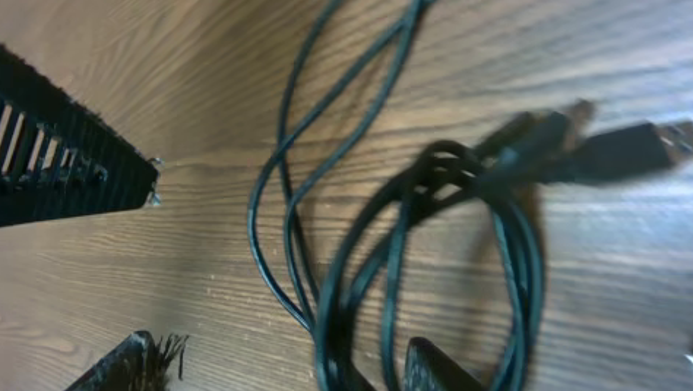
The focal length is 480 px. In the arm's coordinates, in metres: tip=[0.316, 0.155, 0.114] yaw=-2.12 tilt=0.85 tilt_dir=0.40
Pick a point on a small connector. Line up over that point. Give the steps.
Small connector: at (633, 151)
Spot straight below the gripper: (504, 282)
Error right in the picture ≈ 0.042 m
Error up in the picture ≈ 0.049 m
Picture right, in the arm's axes = (cos(yaw), sin(yaw)) = (cos(-2.12), sin(-2.12)) = (-0.522, -0.853)
Picture up, in the arm's axes = (-sin(yaw), cos(yaw)) = (0.853, -0.522)
Move = error right · picture right + error up · picture up = 0.042 · (-0.522, -0.853) + 0.049 · (0.853, -0.522) = (0.020, -0.061) m
New position = tip + move = (0.316, 0.155) + (0.020, -0.061) = (0.336, 0.094) m
Length of the move = √(0.020² + (-0.061)²) = 0.064 m
Already lined up (within 0.02 m)? 0.064 ≥ 0.02, so no
